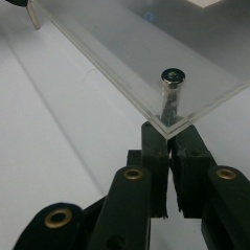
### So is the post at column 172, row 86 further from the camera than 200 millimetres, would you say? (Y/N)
N

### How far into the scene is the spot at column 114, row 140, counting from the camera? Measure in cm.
14.7 centimetres, roughly.

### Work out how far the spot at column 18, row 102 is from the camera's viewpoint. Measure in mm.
Depth: 192 millimetres.

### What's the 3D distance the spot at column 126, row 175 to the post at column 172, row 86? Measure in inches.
Just about 1.5 inches.

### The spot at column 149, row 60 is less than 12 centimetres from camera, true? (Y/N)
N

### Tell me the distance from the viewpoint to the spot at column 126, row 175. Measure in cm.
Maybe 6.8 centimetres.

